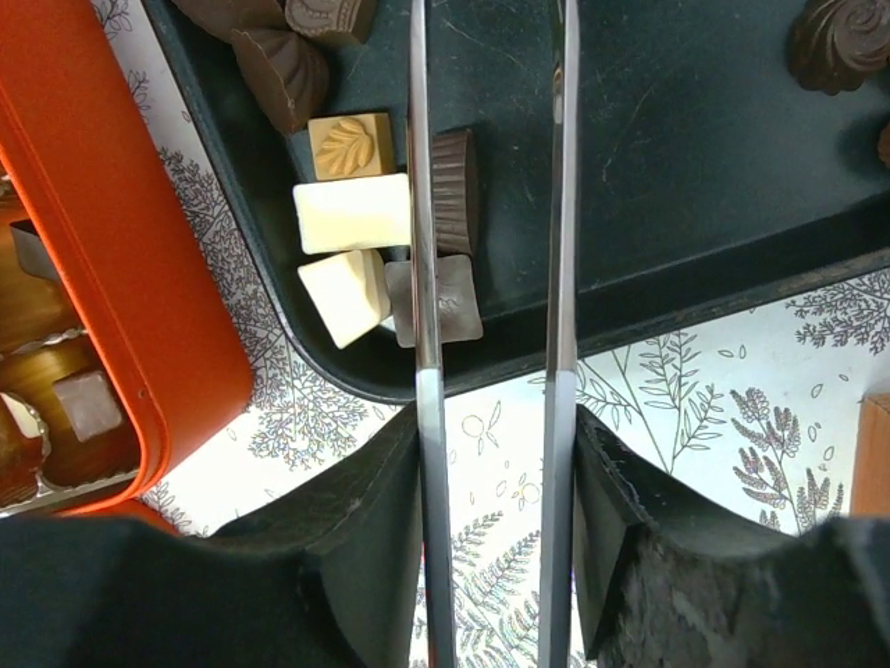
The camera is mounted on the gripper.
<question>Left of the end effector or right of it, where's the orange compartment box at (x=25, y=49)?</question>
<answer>left</answer>
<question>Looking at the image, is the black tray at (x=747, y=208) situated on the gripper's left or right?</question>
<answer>right</answer>
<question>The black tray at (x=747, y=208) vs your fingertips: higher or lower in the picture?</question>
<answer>Higher.</answer>
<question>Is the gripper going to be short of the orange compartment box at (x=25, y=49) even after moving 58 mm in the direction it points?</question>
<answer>Yes.</answer>
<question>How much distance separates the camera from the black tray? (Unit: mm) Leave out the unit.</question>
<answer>190</answer>
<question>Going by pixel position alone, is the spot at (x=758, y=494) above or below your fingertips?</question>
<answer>Below.</answer>
